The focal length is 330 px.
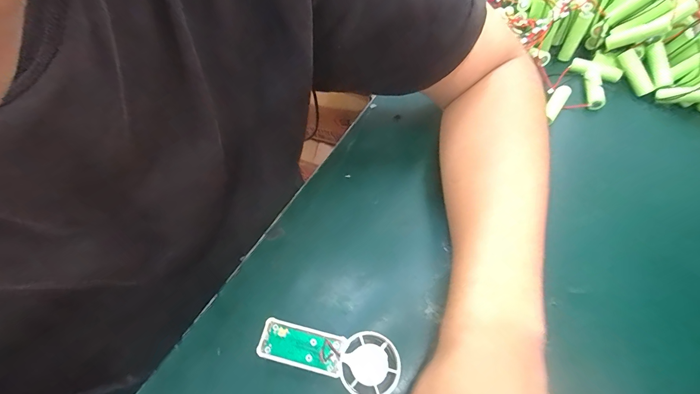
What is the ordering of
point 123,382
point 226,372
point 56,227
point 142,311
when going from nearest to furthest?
point 56,227 → point 226,372 → point 142,311 → point 123,382

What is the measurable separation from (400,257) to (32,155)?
23.0cm

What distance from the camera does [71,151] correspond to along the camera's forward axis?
0.168 metres

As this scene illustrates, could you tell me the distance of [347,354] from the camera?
21.7 cm

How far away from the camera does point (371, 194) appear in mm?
298

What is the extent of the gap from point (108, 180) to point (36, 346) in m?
0.140

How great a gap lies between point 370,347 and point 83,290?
20.9cm

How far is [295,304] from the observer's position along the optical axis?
0.252 m

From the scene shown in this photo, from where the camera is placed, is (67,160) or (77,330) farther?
(77,330)

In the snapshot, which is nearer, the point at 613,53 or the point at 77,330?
the point at 77,330

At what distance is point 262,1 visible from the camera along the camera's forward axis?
182 millimetres

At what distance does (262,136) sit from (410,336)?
18.1cm

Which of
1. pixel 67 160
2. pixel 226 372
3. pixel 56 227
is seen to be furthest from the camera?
pixel 226 372

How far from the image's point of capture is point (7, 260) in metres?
0.184

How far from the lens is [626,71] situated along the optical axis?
0.351 meters

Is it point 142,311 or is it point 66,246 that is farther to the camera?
point 142,311

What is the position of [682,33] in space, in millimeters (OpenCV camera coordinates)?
(334, -164, 333)

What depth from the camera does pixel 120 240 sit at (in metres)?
0.233

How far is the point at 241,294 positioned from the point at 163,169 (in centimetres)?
10.8

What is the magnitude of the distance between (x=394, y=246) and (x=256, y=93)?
157 mm

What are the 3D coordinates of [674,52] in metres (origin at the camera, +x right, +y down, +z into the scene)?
(0.338, -0.151, 0.345)

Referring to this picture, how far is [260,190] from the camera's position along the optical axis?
283 millimetres

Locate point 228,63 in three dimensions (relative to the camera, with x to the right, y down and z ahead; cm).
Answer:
(-7.4, -8.1, 20.1)
